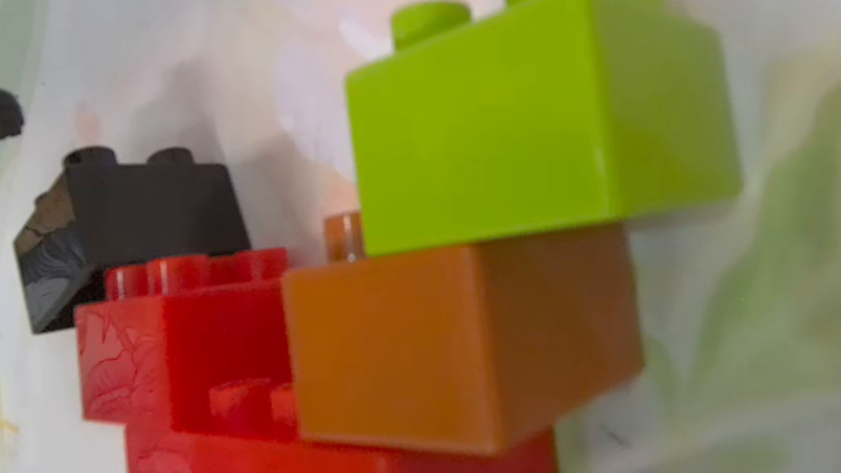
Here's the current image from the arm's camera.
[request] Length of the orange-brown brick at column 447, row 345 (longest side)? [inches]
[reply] 1.7 inches
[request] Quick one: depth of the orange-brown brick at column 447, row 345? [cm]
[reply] 7.6 centimeters
